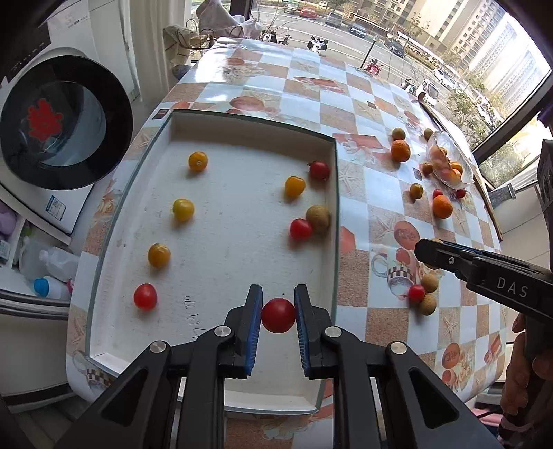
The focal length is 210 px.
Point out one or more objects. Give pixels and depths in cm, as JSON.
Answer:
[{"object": "brown longan", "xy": [318, 218], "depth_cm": 20.2}, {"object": "red cherry tomato", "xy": [277, 315], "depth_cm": 11.0}, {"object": "white tray", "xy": [221, 262], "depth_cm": 18.9}]

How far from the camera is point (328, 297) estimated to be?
17.8 cm

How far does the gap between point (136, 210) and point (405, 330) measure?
1.094 ft

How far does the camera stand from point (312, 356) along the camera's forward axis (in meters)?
0.070

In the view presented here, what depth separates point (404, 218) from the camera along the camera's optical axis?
25.7cm

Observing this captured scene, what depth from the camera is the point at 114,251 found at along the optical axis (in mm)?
158

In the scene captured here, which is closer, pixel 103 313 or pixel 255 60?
pixel 103 313

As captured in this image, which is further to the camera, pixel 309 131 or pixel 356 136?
pixel 356 136

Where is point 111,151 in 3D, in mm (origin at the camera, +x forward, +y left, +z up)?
(441, 483, 244)

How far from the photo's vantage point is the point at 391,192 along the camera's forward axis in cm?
26.9

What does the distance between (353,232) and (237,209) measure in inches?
5.12

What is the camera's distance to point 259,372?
0.532 ft

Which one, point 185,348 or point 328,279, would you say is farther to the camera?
point 328,279

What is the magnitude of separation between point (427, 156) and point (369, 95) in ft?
0.615

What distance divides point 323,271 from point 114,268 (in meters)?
0.206

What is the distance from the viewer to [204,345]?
0.069m

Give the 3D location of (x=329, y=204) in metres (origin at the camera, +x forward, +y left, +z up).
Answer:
(0.221, -0.054, 0.033)

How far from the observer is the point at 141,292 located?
0.486 ft
